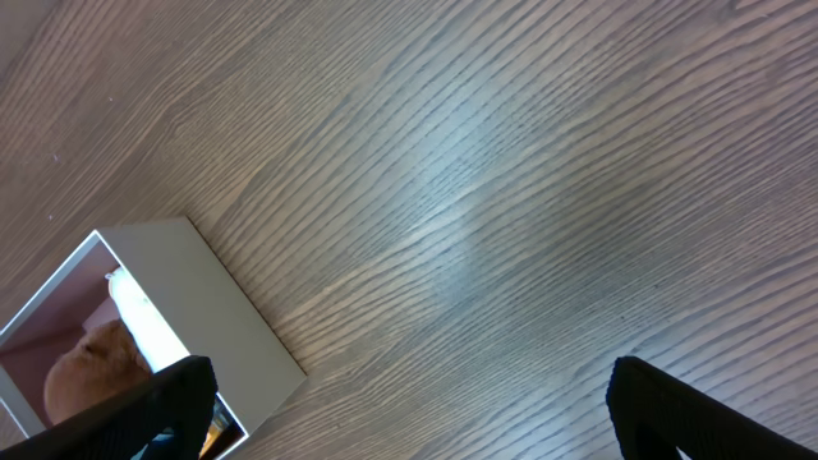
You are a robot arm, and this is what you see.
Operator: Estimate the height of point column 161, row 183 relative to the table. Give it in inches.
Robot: 0.0 in.
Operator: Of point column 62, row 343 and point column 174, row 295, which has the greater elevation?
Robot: Point column 174, row 295.
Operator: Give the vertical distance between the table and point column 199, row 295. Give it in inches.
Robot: 1.6 in.
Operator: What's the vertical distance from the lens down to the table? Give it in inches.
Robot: 12.9 in.
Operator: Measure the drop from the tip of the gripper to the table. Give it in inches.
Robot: 9.5 in.
